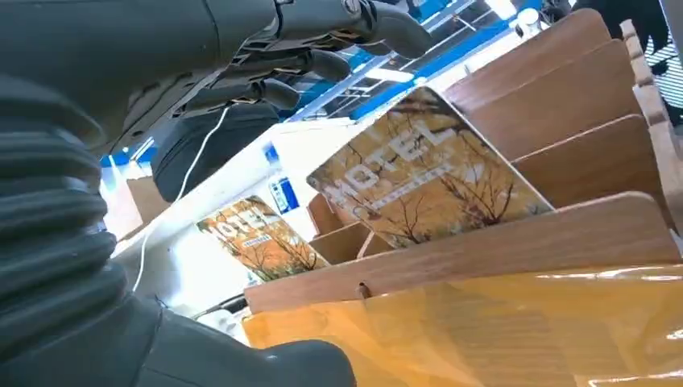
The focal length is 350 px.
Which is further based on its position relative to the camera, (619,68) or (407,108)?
(619,68)

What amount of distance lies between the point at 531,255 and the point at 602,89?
0.101m

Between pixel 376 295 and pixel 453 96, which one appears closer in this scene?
pixel 376 295

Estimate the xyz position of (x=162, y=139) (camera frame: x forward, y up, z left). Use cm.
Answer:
(67.5, 11.7, 36.7)

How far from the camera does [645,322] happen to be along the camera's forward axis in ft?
0.239

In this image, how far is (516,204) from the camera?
8.4cm

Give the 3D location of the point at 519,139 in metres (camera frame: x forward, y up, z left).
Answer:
(0.165, 0.029, -0.081)

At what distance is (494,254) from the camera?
0.299ft

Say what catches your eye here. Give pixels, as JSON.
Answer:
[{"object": "orange MOTEL card", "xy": [427, 173]}]

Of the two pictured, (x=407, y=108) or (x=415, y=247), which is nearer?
(x=407, y=108)

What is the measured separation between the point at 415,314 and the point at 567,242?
5.2 centimetres

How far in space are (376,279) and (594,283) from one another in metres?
0.063

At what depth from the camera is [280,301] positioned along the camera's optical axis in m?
0.164

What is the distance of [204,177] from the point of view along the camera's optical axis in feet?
2.149

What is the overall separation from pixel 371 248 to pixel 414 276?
0.024m

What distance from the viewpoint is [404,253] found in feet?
0.358

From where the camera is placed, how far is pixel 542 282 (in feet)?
0.280

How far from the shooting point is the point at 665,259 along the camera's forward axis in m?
0.069
